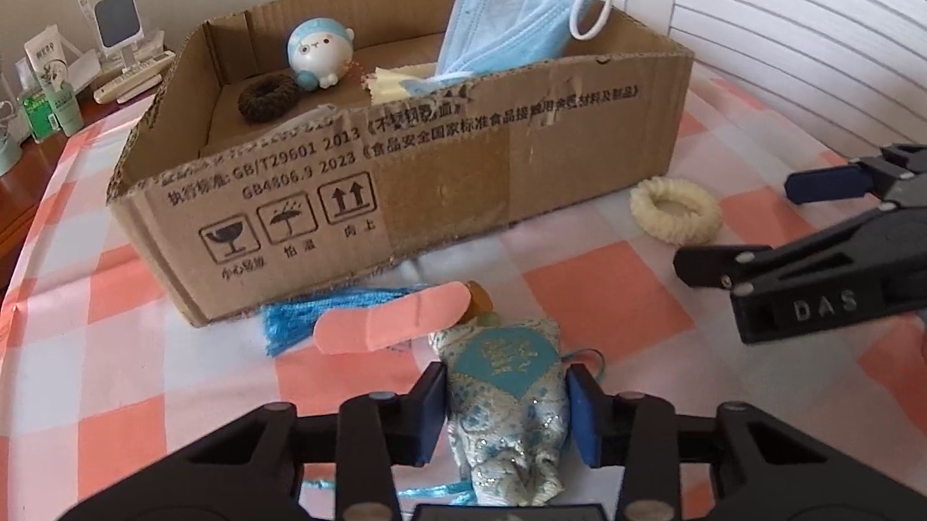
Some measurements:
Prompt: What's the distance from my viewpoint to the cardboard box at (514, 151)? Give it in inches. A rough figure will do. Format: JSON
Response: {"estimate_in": 7}

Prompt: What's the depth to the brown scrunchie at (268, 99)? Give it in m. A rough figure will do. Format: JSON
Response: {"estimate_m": 0.26}

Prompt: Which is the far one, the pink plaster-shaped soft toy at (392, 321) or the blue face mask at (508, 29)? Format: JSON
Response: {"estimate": "blue face mask"}

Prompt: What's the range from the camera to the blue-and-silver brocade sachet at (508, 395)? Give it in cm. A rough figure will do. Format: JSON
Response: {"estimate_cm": 13}

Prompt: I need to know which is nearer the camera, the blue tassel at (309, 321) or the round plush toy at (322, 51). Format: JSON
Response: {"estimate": "blue tassel"}

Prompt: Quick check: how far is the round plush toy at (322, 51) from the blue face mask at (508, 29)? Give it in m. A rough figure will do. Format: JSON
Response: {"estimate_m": 0.14}

